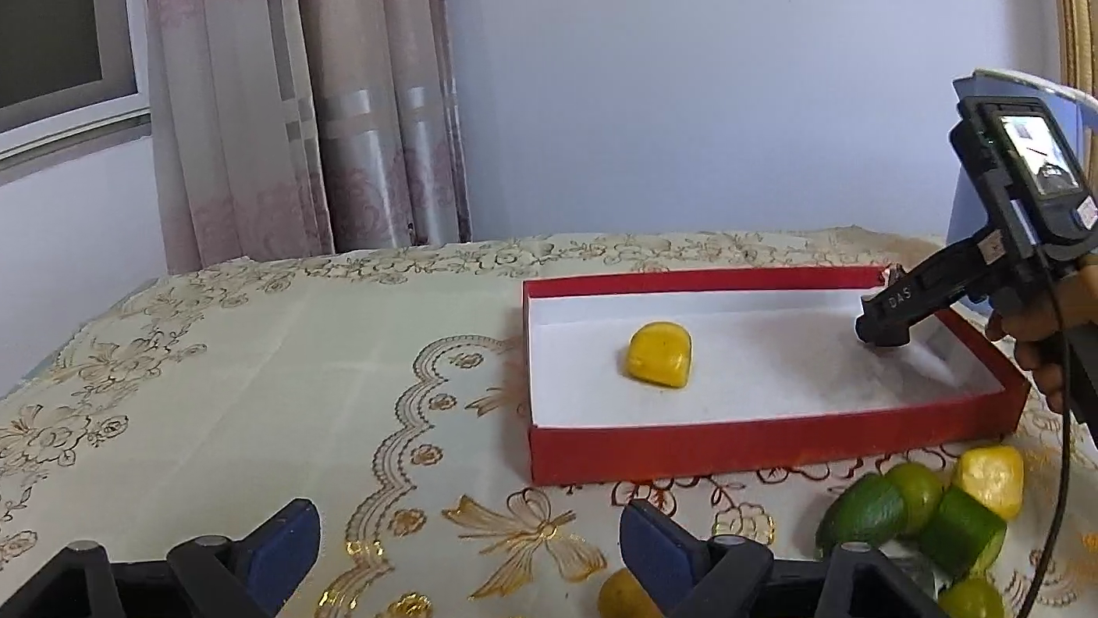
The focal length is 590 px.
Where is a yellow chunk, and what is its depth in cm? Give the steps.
Location: (660, 351)
Edges: (629, 345), (691, 359)
Apparent size = sqrt((691 - 629)^2 + (359 - 345)^2) = 64 px
True size: about 3.9 cm
Depth = focal length * true size / apparent size = 590 * 3.9 / 64 = 36.0 cm
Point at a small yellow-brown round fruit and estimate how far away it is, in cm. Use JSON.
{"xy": [625, 608], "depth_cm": 19.0}
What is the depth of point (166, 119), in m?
0.766
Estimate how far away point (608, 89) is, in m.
1.094
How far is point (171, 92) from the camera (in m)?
0.718
